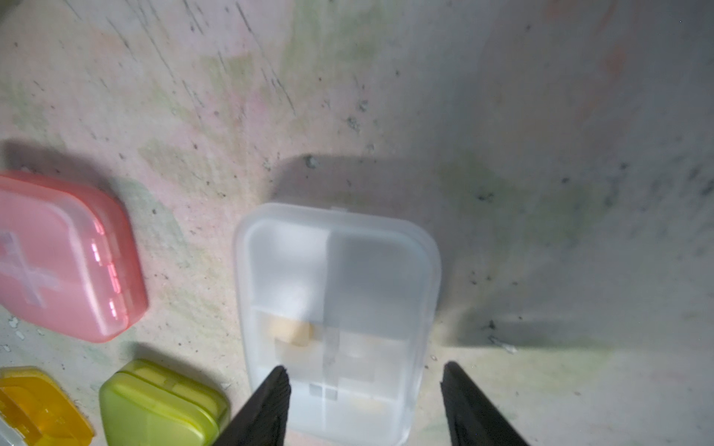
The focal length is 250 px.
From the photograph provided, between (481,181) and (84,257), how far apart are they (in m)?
0.157

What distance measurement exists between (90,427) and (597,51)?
368 mm

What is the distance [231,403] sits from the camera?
0.151 meters

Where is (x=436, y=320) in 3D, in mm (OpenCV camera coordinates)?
(31, 35, 103)

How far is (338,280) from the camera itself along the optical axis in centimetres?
9.0

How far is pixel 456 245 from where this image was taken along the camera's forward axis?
9.1 centimetres

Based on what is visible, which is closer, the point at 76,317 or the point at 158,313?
the point at 76,317

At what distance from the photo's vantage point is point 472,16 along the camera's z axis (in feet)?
0.224

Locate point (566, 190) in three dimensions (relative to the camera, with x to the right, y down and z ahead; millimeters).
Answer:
(64, -12, 78)

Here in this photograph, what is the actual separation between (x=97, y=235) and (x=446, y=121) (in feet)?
0.469

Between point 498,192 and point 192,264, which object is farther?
point 192,264

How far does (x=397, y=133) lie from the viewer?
0.270 ft

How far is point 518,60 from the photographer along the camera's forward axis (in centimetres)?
7.0

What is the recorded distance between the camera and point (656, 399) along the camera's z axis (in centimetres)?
9.6

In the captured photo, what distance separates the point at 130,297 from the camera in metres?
0.123

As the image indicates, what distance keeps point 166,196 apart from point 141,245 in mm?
32

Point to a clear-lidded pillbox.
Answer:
[335,301]

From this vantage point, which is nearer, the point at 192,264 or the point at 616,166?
the point at 616,166
